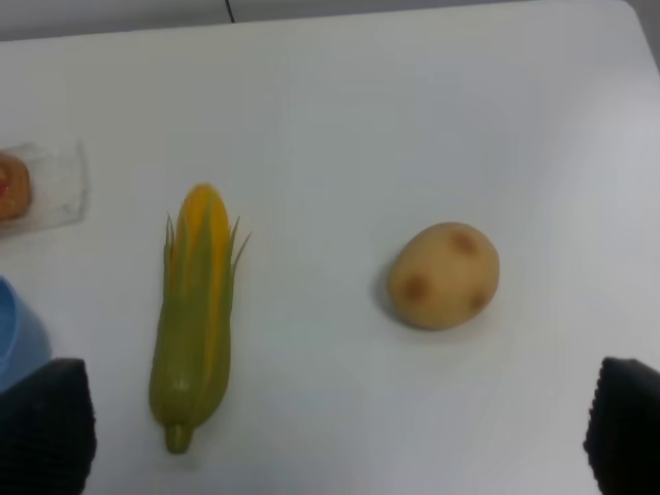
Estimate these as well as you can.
Prompt: Planning a pinch grasp on the potato at x=442, y=274: how wide is it?
[A] 822 millimetres [B] 374 millimetres [C] 77 millimetres [D] 170 millimetres
Response: C

Prompt: how wide would u say the corn cob at x=193, y=309 is
[A] 147 millimetres [B] 263 millimetres [C] 46 millimetres [D] 82 millimetres
Response: C

Prompt: dist the potato at x=442, y=274 to the corn cob at x=193, y=309?
[A] 161 millimetres [B] 594 millimetres [C] 309 millimetres
Response: A

Prompt: Depth of the potato at x=442, y=274 from the viewer?
[A] 244 millimetres [B] 612 millimetres [C] 970 millimetres [D] 387 millimetres
Response: D

